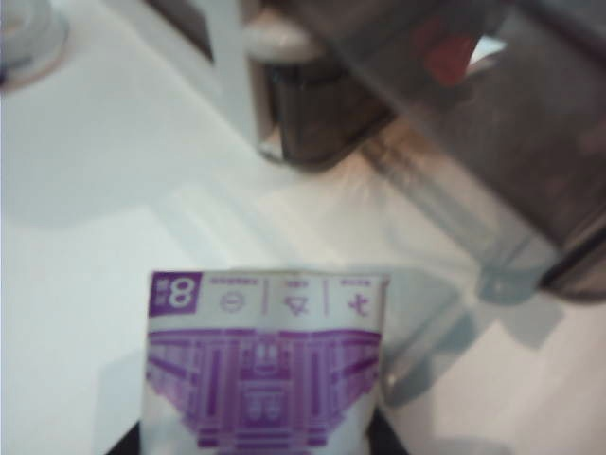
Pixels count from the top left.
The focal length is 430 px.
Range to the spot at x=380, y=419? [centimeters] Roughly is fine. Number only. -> 9
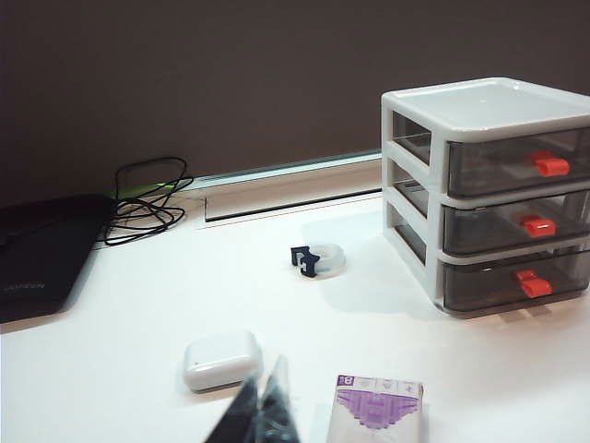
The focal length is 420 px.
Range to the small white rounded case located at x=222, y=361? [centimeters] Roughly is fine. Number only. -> 30
